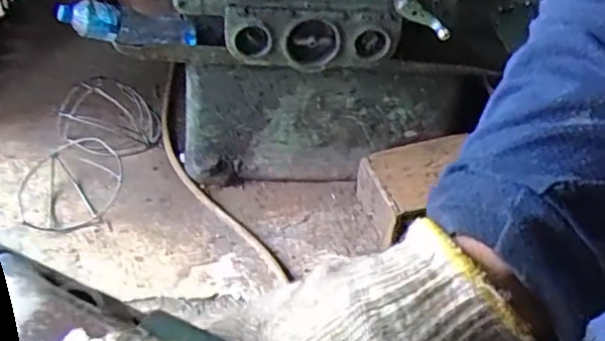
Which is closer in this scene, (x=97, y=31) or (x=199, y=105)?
(x=97, y=31)

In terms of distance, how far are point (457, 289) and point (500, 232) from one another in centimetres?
2.5

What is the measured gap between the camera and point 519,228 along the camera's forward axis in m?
0.214

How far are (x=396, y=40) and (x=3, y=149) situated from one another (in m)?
1.026

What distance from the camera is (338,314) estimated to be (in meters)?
0.208

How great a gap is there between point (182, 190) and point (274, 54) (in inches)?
18.10

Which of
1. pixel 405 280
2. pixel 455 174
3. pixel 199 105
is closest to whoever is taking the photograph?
pixel 405 280

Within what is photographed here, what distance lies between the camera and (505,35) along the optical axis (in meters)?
1.778

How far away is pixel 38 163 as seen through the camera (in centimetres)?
151.9

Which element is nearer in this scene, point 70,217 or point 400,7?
point 400,7

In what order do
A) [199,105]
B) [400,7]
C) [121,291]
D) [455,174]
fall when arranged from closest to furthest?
[455,174] → [400,7] → [121,291] → [199,105]

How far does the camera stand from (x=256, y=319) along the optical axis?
0.788 ft

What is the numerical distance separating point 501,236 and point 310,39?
1.011 metres

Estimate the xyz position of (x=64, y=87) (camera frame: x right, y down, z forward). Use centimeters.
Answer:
(-70.6, -24.6, 180.6)

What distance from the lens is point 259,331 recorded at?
23.3 cm

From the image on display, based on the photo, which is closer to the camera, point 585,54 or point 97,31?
point 585,54

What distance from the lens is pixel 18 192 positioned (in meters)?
1.468

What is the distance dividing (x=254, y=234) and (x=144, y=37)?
1.596ft

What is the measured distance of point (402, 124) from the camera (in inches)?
56.67

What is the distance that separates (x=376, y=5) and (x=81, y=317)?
103.3 centimetres

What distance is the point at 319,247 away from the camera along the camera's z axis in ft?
4.518

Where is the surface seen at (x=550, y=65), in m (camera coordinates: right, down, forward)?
(0.105, -0.045, 0.259)

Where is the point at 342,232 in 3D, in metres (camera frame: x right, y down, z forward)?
(0.092, 0.143, 1.409)
